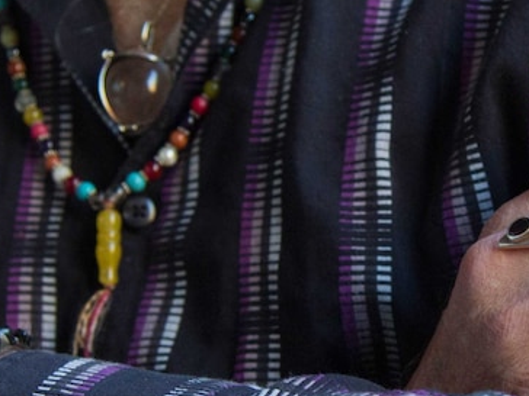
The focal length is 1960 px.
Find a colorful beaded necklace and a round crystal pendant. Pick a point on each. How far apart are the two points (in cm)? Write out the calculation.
Colorful beaded necklace: at (137, 177), depth: about 58.2 cm
Round crystal pendant: at (134, 86), depth: about 59.0 cm
Difference in the image plane: about 2.7 cm
Depth difference = 59.0 - 58.2 = 0.8 cm
Distance = sqrt(difference in the image plane^2 + depth difference^2) = sqrt(2.7^2 + 0.8^2) = 2.8 cm
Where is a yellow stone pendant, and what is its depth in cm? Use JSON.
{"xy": [108, 245], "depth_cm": 58.3}
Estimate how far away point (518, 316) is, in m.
0.487
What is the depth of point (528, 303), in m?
0.486
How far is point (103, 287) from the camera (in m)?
0.586
